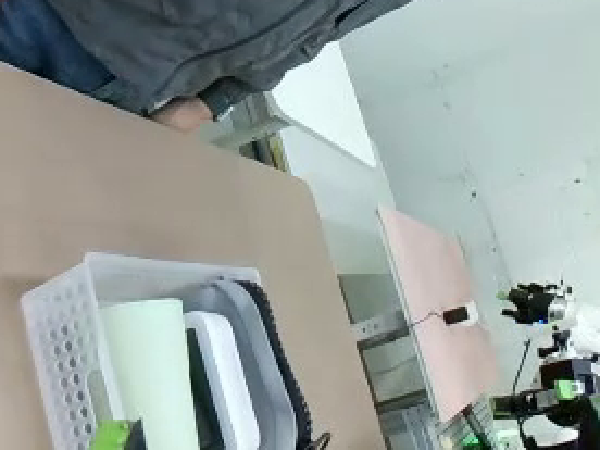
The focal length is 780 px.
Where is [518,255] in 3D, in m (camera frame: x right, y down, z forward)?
(1.174, 0.165, 4.103)

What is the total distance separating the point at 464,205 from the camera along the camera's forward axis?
4.274 m

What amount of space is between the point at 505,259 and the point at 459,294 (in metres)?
1.434

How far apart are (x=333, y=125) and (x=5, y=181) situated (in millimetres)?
1241

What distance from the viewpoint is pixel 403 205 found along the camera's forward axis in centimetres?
444.2

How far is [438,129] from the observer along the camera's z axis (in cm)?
439.8

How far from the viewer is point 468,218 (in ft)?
13.964

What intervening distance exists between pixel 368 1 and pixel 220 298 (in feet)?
1.124

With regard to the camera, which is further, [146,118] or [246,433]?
[146,118]

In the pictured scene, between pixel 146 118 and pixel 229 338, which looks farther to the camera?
pixel 146 118

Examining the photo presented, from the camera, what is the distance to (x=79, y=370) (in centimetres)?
55.9

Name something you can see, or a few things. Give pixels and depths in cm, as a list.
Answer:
- basket [61,361]: 56.7 cm

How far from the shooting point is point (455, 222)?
4287 mm

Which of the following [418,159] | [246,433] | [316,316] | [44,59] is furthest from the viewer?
[418,159]

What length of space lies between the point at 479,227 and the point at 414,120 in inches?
29.13

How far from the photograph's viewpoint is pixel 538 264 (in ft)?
13.290

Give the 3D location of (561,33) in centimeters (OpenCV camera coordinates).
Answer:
(145.8, -106.8, 412.1)

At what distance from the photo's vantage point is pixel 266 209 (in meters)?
1.130
